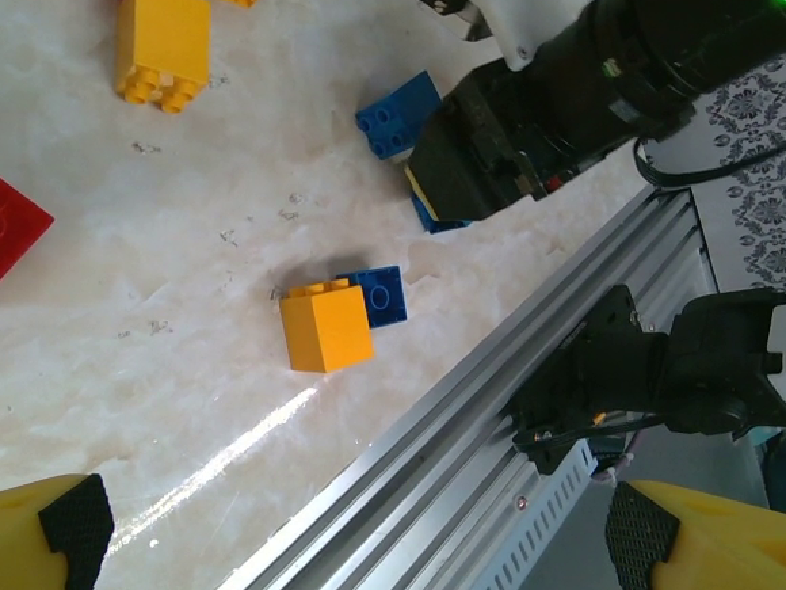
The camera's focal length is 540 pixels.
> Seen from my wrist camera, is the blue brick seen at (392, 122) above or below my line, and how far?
3.4 cm up.
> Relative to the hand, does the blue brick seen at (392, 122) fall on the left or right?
Right.
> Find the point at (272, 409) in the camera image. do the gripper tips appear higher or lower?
Lower.
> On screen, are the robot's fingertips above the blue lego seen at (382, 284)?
No.
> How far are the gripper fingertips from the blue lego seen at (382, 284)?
21.0 cm.
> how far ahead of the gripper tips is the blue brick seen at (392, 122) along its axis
25.4 cm.
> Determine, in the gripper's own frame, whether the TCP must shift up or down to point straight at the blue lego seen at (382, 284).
Down.
